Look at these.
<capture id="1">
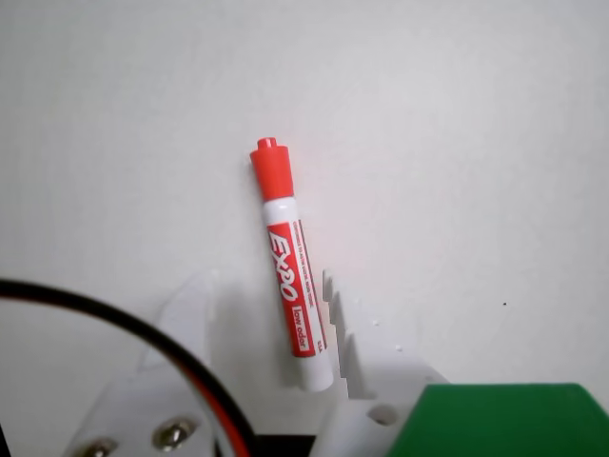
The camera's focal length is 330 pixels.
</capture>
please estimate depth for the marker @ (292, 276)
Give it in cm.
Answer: 15.3 cm
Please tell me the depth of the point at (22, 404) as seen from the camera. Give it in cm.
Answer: 20.3 cm
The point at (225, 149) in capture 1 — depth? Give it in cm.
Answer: 16.8 cm
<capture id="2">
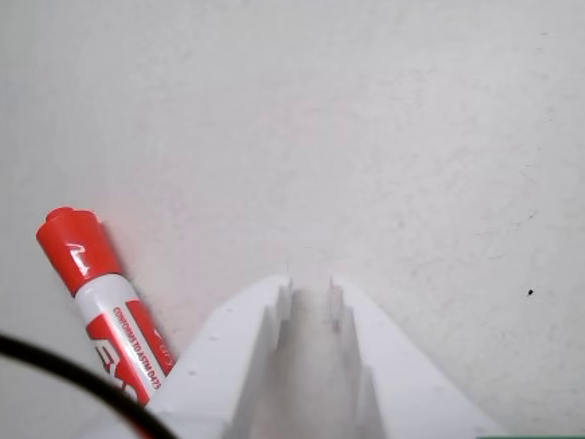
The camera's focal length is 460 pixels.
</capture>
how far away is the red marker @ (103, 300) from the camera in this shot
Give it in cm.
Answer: 14.4 cm
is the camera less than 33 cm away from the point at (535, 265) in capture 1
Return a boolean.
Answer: True
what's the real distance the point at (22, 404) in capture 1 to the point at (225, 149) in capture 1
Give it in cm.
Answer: 20.6 cm
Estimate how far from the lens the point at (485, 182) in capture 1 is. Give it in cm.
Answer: 15.9 cm
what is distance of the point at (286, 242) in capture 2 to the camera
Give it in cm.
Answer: 14.2 cm
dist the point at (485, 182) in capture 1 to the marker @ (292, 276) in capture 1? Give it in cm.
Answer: 10.2 cm
